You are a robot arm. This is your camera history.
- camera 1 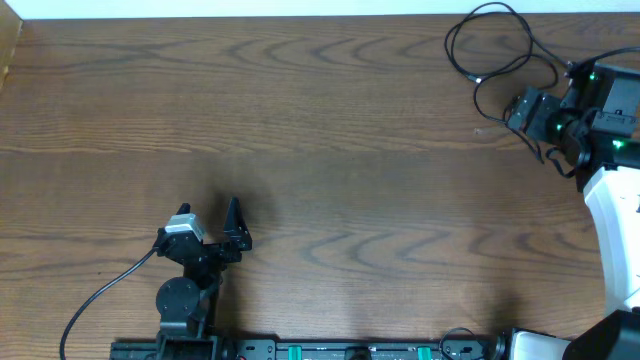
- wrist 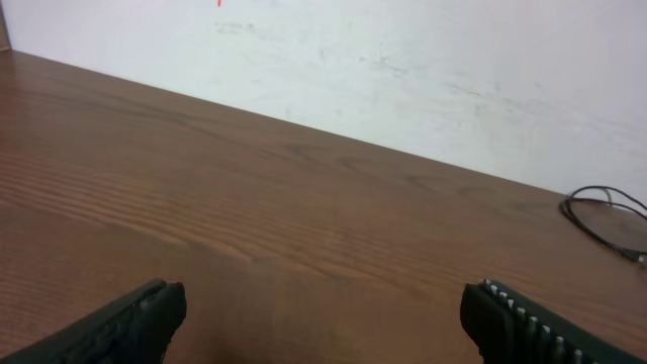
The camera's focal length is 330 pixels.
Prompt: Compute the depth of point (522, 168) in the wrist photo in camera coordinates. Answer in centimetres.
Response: Its depth is about 63.8 cm.

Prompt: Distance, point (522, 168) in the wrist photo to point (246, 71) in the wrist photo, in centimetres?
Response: Close to 55.1 cm.

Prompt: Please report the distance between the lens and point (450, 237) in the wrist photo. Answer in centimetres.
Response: The depth is 43.3 cm.

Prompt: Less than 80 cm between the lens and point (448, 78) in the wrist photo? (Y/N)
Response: Y

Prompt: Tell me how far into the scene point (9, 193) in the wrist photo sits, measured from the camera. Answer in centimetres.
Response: I'd say 30.7 cm.

